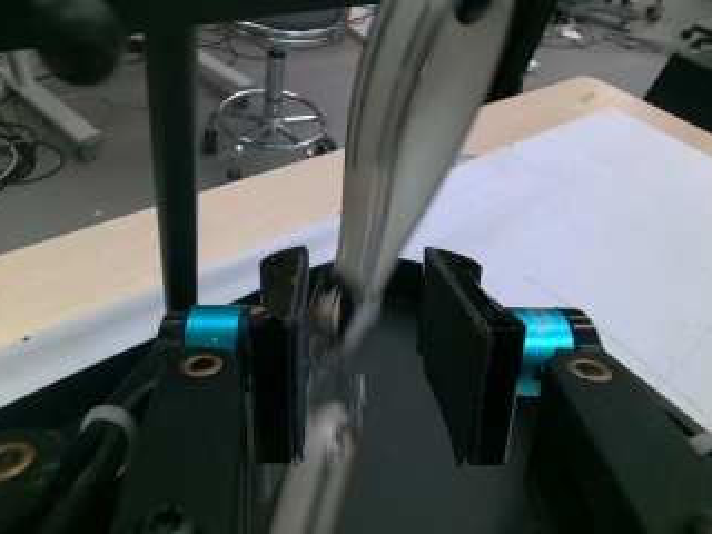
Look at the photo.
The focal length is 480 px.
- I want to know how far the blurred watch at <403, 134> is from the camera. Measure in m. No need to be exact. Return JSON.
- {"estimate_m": 0.09}
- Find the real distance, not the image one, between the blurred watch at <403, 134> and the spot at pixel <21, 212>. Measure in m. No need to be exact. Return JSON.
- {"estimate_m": 1.40}
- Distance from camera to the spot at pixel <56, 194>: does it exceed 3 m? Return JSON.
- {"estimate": false}
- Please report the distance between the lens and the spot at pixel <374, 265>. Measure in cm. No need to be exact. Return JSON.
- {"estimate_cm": 10}
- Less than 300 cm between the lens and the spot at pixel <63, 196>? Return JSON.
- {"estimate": true}
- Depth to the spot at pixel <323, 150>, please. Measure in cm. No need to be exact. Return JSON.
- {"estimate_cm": 150}
